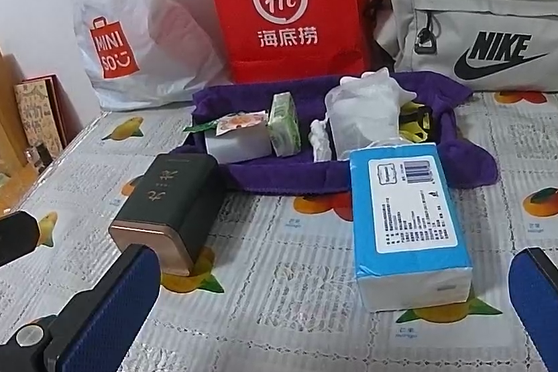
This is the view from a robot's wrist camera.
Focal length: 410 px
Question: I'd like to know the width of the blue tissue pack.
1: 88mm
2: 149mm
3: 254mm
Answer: 1: 88mm

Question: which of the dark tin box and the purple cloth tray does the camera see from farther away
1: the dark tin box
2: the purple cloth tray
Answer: 2: the purple cloth tray

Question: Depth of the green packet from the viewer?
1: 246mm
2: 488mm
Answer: 2: 488mm

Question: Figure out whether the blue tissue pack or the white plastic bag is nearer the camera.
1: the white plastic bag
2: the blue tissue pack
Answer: 2: the blue tissue pack

